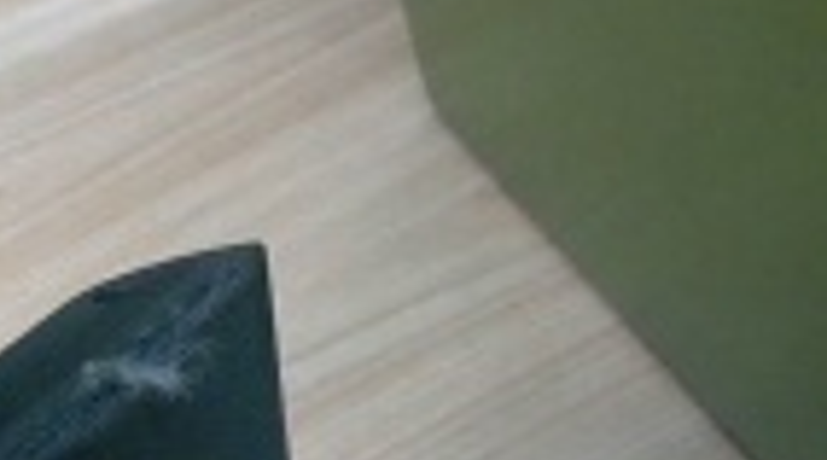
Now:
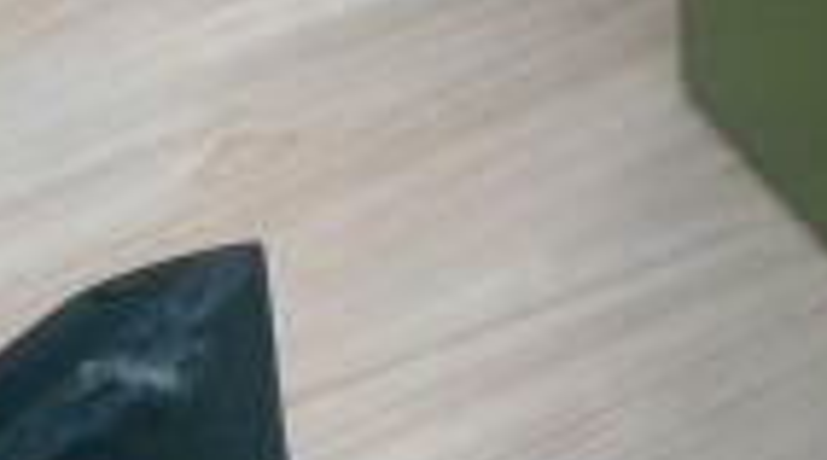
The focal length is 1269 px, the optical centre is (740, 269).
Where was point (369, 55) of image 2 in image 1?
[88, 90]
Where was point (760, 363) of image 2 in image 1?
[510, 415]
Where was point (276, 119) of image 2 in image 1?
out of view
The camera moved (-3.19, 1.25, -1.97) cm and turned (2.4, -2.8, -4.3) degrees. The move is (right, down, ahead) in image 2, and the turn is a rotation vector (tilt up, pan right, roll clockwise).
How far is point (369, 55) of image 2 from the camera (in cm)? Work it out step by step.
Match in image 1: (88, 90)
Lens distortion: small
Without the rotation = (88, 90) rotated by (-2.4, 2.8, 4.3) degrees = (181, 103)
Shift in x = 181 − 369 = -188 px
Pixels from centre = 181 − 740 = -559 px
Depth = (focal length × move right − pixels from centre × move ahead) / shift = (1269 × (-3.19) − (-559) × (-1.97)) / (-188) = (-4048.11 − 1101.23) / (-188) = -5149.34 / (-188) = 27.4 cm
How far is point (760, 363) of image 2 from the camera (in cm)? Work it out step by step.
Match in image 1: (510, 415)
Lens distortion: small
Without the rotation = (510, 415) rotated by (-2.4, 2.8, 4.3) degrees = (560, 452)
Shift in x = 560 − 760 = -200 px
Pixels from centre = 560 − 740 = -180 px
Depth = (focal length × move right − pixels from centre × move ahead) / shift = (1269 × (-3.19) − (-180) × (-1.97)) / (-200) = (-4048.11 − 354.6) / (-200) = -4402.71 / (-200) = 22.0 cm
